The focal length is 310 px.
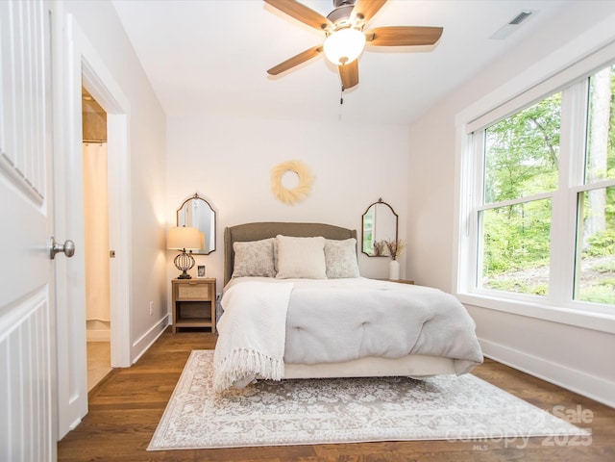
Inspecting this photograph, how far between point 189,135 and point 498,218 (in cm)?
361

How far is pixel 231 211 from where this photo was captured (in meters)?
4.04

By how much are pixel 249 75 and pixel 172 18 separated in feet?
2.87

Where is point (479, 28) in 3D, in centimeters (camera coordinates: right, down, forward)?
(128, -151, 235)

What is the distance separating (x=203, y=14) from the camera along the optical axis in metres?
2.23

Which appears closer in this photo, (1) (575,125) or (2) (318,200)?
(1) (575,125)

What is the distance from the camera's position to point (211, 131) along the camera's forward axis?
4.02 metres

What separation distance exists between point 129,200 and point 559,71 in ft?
10.9

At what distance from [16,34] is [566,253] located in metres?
2.95

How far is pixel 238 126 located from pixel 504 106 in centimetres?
294

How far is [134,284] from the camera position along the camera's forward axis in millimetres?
2584

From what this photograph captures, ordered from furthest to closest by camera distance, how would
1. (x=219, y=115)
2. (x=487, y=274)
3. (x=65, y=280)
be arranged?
(x=219, y=115) → (x=487, y=274) → (x=65, y=280)

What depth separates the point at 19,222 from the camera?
0.61 m

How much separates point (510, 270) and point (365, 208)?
76.7 inches

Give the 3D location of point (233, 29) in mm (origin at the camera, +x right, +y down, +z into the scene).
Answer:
(-559, -1530, 2381)

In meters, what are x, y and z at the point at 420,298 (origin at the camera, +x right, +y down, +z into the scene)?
(0.73, 0.44, 2.03)

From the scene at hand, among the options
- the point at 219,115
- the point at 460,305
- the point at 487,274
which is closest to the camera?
the point at 460,305

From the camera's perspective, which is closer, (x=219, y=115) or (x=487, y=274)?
(x=487, y=274)

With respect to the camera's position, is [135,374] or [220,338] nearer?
[220,338]

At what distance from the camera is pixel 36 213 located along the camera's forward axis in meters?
0.70

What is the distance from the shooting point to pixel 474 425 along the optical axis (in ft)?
5.44

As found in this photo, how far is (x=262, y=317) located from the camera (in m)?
1.86

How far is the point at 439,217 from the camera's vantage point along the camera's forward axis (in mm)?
3582
